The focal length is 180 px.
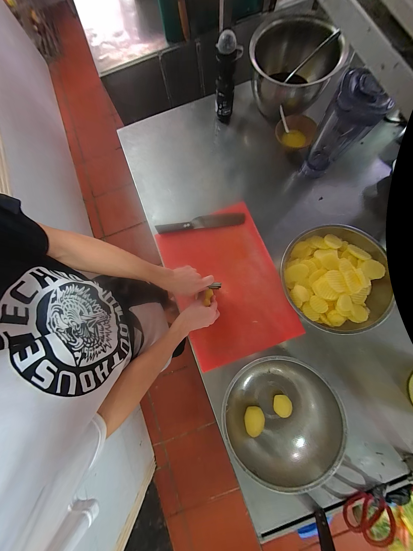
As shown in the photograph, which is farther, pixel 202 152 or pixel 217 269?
pixel 202 152

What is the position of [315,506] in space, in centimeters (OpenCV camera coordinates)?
(31.8, 67.3, 52.4)

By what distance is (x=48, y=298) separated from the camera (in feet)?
0.821

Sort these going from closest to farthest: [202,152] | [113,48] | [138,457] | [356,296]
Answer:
[356,296], [202,152], [113,48], [138,457]

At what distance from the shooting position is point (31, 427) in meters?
0.182

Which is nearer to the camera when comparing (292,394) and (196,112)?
(292,394)

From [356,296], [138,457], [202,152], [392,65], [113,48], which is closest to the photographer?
[392,65]

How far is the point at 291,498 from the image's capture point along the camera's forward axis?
544 millimetres

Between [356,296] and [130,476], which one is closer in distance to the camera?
[356,296]

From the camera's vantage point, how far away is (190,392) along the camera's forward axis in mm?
1451

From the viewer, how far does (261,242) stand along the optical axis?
644 mm

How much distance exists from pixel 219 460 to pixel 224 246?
1556 millimetres

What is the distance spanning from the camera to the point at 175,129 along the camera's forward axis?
2.634 feet

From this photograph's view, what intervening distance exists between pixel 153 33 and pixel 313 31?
36.96 inches

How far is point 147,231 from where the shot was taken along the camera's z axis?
172.9cm

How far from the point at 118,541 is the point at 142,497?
0.264 meters

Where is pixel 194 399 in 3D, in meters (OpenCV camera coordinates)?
(-0.099, 0.986, 1.430)

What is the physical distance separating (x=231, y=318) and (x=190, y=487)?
152.1 cm

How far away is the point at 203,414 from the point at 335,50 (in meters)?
2.131

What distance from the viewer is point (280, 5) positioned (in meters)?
1.102

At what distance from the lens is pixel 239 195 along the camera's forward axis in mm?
720

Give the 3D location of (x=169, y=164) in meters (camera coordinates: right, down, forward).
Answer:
(-0.155, -0.469, 0.761)

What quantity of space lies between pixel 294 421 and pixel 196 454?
1218 millimetres
